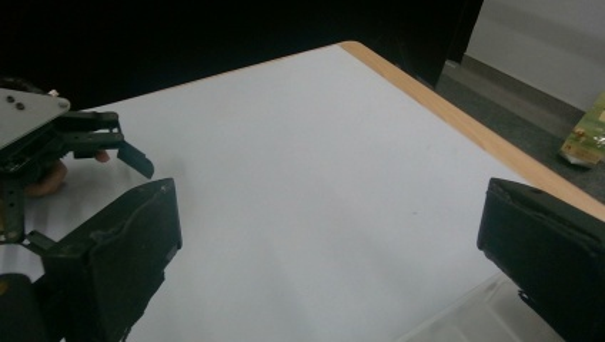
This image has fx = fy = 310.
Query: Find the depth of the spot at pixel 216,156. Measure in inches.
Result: 14.6 in.
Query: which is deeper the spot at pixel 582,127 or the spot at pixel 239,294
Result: The spot at pixel 582,127.
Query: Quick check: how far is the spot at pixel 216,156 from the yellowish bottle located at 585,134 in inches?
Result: 52.0 in.
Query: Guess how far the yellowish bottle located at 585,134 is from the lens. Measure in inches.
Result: 42.8 in.
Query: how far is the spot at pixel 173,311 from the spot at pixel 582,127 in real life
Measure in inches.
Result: 56.6 in.
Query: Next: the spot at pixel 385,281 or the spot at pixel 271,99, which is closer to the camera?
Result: The spot at pixel 385,281.
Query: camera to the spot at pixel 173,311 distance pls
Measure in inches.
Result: 9.8 in.
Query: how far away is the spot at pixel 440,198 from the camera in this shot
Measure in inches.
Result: 12.5 in.
